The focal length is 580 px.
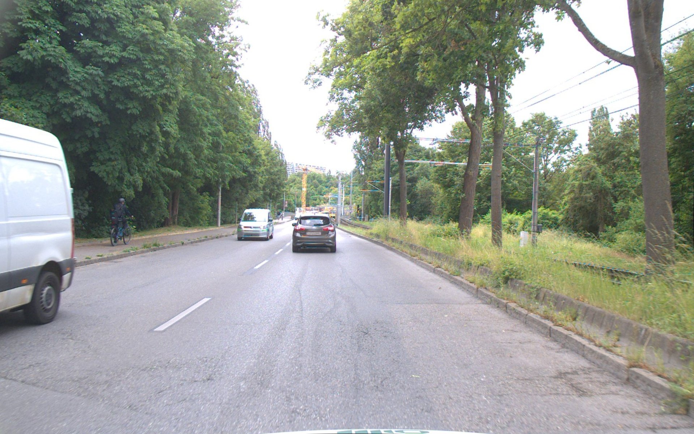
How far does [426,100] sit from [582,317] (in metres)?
17.0

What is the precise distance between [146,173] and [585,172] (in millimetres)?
30256

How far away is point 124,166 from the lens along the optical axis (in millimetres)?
24345

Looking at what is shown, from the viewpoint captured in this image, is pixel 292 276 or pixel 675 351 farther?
pixel 292 276

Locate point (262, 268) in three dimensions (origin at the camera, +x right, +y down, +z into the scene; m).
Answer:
(-2.55, 1.48, 16.49)

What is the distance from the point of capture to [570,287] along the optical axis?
8555mm

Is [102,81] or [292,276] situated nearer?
[292,276]

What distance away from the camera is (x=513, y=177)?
61.4 metres

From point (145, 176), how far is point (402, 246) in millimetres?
13847

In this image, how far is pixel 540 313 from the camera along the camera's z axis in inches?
328

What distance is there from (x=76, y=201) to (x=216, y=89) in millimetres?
29293

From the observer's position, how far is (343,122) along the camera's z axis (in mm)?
35590

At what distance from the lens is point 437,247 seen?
739 inches

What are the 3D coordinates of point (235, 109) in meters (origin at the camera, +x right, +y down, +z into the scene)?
(-8.45, -7.15, 42.09)

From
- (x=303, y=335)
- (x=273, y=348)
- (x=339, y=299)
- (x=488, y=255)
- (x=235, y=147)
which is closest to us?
(x=273, y=348)

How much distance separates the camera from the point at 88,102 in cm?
2152

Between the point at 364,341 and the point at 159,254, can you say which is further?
the point at 159,254

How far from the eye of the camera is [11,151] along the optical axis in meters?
7.25

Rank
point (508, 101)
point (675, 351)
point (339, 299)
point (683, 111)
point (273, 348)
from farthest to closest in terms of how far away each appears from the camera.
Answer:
point (683, 111) → point (508, 101) → point (339, 299) → point (273, 348) → point (675, 351)

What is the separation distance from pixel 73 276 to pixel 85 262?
12.4 inches

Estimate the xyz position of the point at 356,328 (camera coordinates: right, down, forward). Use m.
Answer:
(0.06, 1.49, 7.94)

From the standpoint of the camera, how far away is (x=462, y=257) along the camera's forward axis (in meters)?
15.3

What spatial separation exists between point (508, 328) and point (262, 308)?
383 cm
